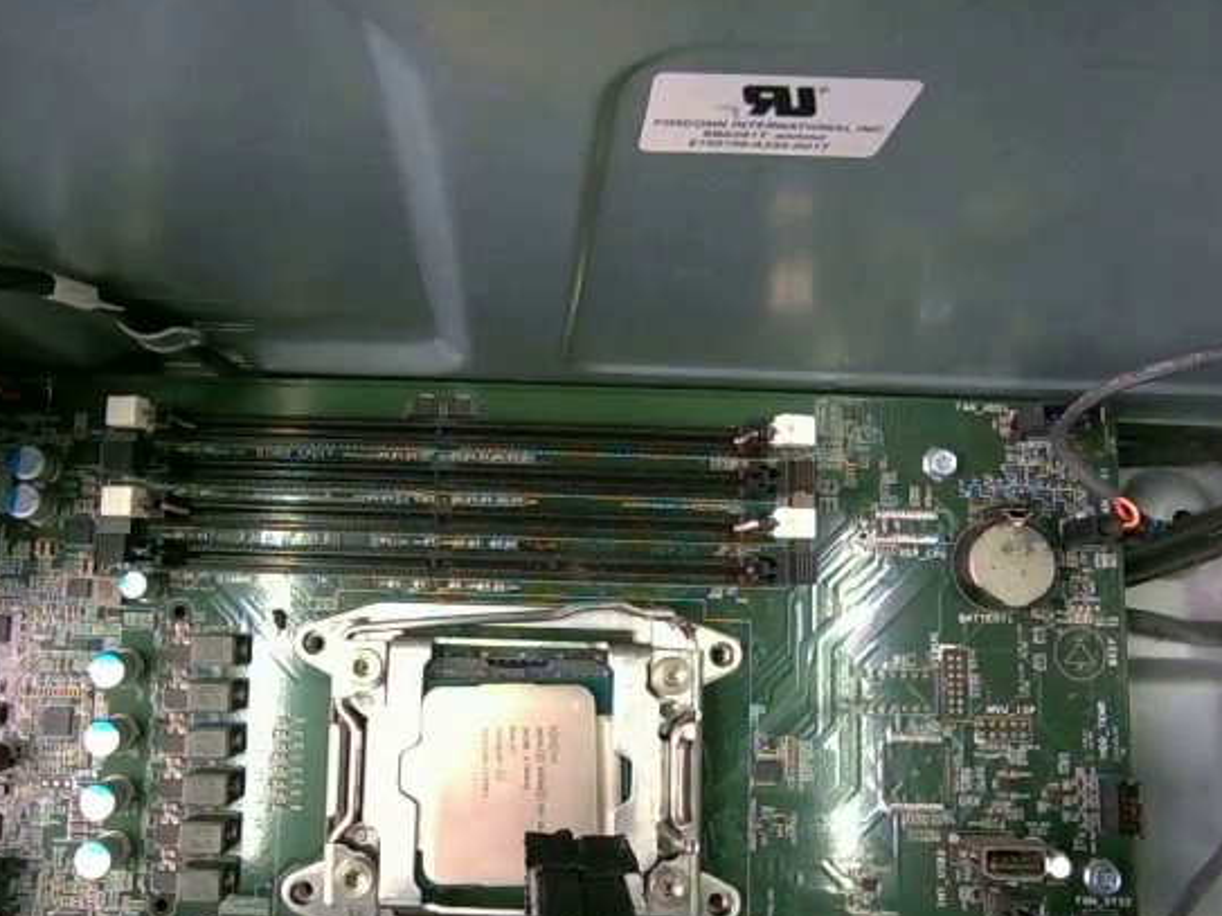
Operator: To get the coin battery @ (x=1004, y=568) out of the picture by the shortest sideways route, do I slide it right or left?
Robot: Right
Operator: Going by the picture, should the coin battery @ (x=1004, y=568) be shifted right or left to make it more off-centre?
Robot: Right
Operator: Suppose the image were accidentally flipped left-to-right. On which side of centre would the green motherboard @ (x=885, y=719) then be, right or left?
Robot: Left
